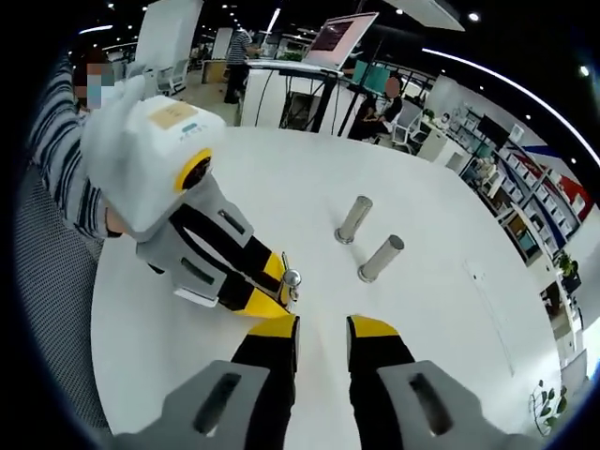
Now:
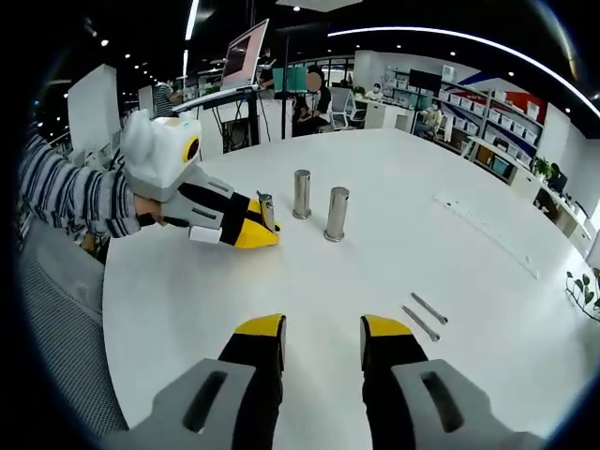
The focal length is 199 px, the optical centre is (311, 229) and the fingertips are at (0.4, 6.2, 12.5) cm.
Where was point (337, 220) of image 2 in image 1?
[378, 263]
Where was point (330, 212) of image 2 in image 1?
[376, 253]
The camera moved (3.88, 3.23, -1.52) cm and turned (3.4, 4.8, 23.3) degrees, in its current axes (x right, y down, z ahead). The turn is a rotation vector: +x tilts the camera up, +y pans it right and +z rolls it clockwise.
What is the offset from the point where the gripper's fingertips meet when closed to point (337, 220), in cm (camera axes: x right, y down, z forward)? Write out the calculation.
Same point in image 1: (378, 263)
Lens distortion: too large to triangulate
Depth ~ 22.3 cm
Right of the camera = (x - centre x) * depth / focal length = (337 - 311) * 22.3 / 199 = 2.9 cm
Down from the camera = (y - centre y) * depth / focal length = (220 - 229) * 22.3 / 199 = -1.0 cm
From the fingertips = (right, down, depth) - fingertips = (2.9, -1.0, 22.3) - (0.4, 6.2, 12.5) = (2.5, -7.2, 9.8) cm
Between the fingers? no
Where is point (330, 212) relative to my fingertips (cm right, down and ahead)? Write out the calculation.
Same point in image 1: (376, 253)
Lens distortion: too large to triangulate
Depth ~ 22.5 cm
Right of the camera = (x - centre x) * depth / focal length = (330 - 311) * 22.5 / 199 = 2.1 cm
Down from the camera = (y - centre y) * depth / focal length = (212 - 229) * 22.5 / 199 = -1.9 cm
From the fingertips = (right, down, depth) - fingertips = (2.1, -1.9, 22.5) - (0.4, 6.2, 12.5) = (1.7, -8.1, 10.0) cm
Between the fingers? no
